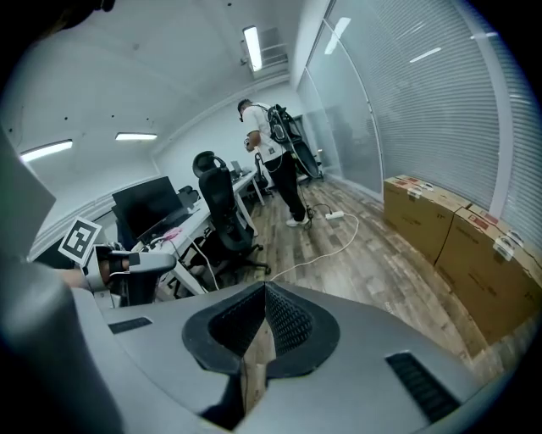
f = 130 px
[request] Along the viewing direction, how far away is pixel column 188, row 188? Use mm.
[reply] 2547 millimeters
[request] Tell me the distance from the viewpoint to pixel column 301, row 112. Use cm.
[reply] 288.0 centimeters
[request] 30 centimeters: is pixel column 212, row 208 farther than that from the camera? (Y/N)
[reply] Y
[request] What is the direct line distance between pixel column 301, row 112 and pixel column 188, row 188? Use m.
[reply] 3.519 meters
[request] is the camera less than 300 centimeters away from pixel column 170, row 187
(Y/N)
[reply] Y
